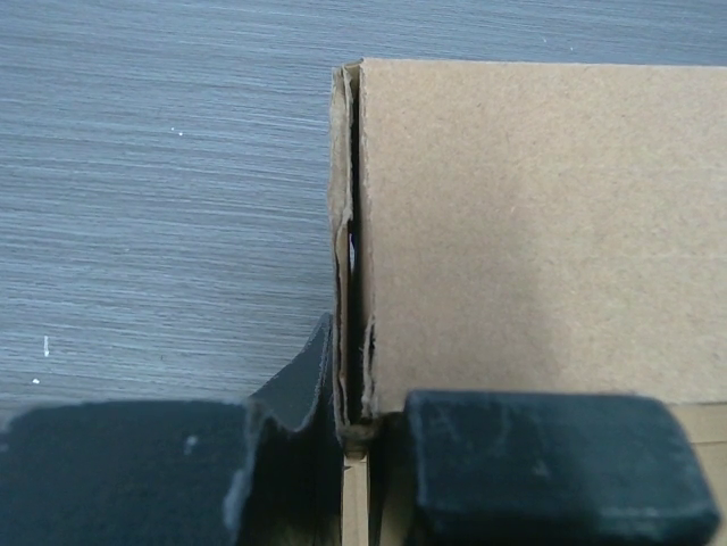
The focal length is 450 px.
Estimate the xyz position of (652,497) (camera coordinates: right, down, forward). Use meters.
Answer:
(0.020, 0.015, 0.030)

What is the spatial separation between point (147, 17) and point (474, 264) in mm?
350

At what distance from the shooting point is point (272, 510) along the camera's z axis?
4.1 centimetres

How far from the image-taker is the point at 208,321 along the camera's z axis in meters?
0.237

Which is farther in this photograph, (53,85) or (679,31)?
(679,31)

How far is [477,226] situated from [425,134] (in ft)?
0.057

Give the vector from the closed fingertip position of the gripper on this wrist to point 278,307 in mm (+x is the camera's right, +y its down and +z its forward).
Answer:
(-43, -1, 93)

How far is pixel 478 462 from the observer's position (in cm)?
3.1

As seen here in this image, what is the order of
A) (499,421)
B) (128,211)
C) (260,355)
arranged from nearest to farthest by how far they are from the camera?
(499,421), (260,355), (128,211)

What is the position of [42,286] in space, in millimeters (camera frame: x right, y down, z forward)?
(-173, 6, 237)

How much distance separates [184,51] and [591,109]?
0.304 m

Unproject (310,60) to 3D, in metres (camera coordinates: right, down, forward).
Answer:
(-0.037, -0.149, 0.308)

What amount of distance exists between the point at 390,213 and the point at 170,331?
203mm

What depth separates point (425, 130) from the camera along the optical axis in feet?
0.234

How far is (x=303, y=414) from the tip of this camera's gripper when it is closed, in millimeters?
77

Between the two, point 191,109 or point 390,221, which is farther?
point 191,109

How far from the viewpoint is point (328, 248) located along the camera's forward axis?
256 mm

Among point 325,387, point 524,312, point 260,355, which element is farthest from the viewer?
point 260,355

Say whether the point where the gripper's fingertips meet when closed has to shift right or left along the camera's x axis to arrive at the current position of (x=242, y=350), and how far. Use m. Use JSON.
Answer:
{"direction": "left", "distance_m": 0.060}

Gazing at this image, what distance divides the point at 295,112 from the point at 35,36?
18.4cm

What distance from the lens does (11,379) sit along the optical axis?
21.8 centimetres

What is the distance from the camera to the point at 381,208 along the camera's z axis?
2.56 inches

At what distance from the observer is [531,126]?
0.075 meters

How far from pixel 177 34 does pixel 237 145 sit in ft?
0.342

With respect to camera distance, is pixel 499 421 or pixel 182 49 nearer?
pixel 499 421

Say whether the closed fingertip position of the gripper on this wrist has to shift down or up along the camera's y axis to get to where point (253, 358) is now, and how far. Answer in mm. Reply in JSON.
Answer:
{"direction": "down", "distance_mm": 25}

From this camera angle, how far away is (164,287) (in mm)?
242
